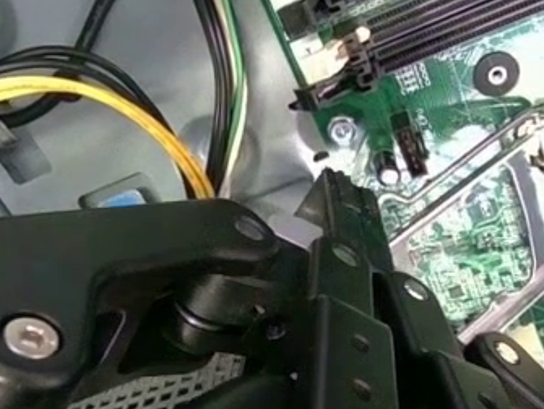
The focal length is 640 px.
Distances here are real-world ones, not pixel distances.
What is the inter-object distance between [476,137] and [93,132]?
11.6 cm

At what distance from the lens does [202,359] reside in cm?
11.1

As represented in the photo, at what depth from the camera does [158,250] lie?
9.6 centimetres

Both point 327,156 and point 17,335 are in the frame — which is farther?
point 327,156

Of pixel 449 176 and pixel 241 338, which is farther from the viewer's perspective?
pixel 449 176

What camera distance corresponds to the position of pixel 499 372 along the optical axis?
11.1 centimetres

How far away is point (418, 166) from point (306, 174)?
0.038 metres

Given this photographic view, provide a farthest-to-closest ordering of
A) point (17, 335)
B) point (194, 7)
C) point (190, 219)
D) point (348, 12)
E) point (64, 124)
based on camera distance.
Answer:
1. point (64, 124)
2. point (194, 7)
3. point (348, 12)
4. point (190, 219)
5. point (17, 335)

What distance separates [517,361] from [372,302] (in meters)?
0.029

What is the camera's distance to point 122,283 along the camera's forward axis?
91mm

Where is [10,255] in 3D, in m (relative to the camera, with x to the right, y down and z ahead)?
(-0.033, 0.007, 0.081)

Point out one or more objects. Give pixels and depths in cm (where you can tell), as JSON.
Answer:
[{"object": "board", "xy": [505, 291], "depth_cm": 20.3}, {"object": "yellow cable", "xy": [17, 85]}]

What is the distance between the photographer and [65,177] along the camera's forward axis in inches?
8.36

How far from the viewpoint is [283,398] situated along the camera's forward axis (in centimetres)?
8.5

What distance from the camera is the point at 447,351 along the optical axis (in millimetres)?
109

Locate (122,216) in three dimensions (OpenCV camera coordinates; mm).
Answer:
(-23, 2, 100)

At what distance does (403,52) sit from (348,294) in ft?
0.272

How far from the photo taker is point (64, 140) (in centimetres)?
20.7
